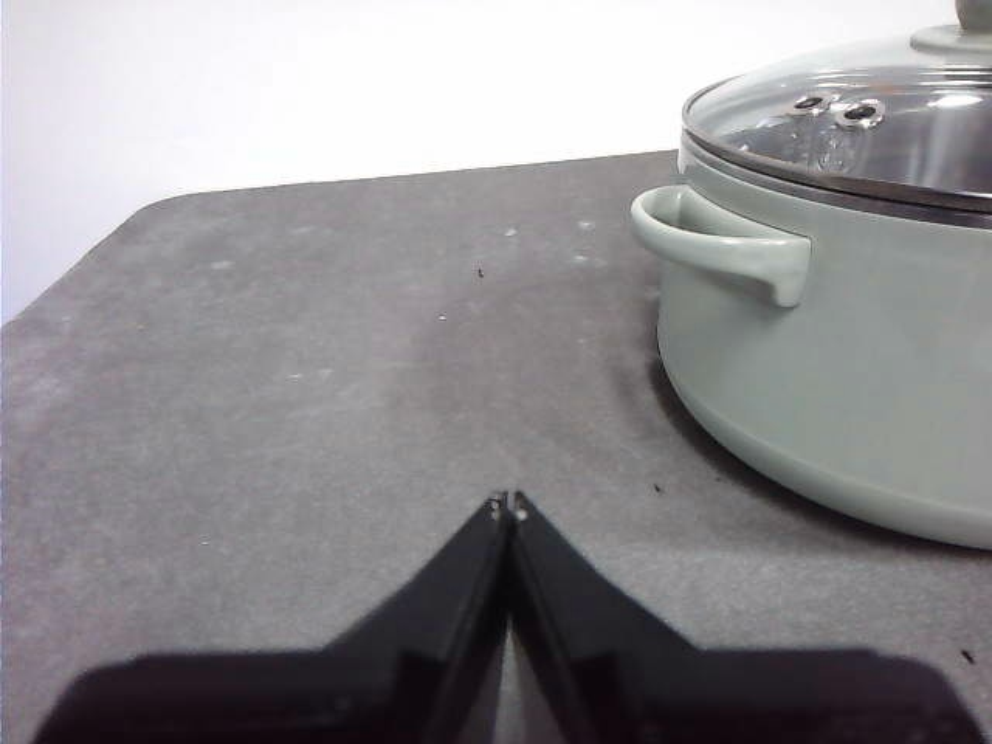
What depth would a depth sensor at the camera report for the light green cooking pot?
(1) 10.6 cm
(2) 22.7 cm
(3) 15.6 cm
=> (2) 22.7 cm
